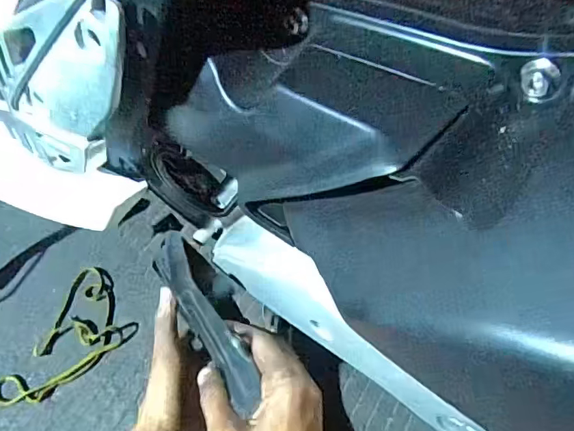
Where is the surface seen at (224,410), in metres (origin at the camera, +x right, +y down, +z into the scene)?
(-0.041, 0.127, 0.310)

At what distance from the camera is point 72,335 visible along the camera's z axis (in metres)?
0.641

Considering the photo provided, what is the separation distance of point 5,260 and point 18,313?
84mm

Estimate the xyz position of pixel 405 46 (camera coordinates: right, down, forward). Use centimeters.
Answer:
(4.2, -6.0, 16.4)

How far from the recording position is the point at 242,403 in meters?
0.314

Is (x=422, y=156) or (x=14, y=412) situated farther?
(x=14, y=412)

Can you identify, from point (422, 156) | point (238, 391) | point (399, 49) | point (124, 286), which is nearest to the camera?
point (422, 156)

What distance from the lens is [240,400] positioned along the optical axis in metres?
0.316

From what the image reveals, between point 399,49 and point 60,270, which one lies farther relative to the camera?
point 60,270

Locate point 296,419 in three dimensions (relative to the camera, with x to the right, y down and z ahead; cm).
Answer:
(0.6, 12.8, 29.6)

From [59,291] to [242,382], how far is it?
1.505 ft

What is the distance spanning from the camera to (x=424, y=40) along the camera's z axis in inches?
6.34

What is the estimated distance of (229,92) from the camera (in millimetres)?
189

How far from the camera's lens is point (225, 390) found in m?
0.323

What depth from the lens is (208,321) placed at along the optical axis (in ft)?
1.109

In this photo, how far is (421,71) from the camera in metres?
0.163

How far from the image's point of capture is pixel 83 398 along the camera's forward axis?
23.48 inches

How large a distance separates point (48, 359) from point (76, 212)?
369 millimetres

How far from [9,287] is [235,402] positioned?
522 millimetres

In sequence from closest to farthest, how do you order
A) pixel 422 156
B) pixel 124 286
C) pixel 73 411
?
pixel 422 156, pixel 73 411, pixel 124 286

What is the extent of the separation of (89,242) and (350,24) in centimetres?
62.4

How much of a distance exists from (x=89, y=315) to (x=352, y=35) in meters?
0.597
